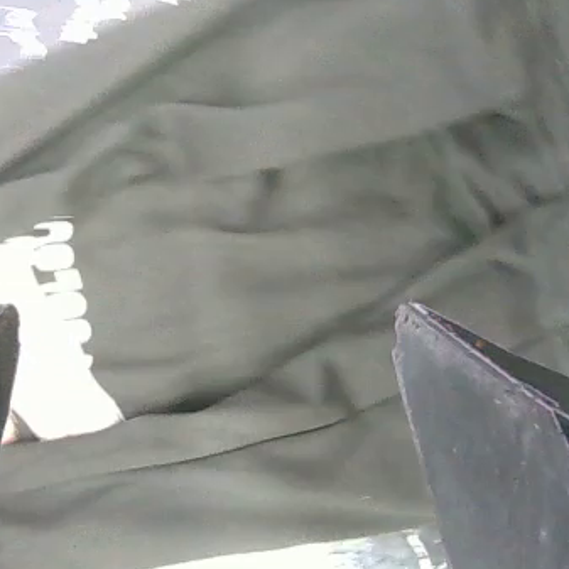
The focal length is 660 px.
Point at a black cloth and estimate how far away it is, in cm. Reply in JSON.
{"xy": [362, 130], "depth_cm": 27.8}
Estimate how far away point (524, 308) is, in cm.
24.7
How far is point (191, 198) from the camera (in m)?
0.300
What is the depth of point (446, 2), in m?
0.273
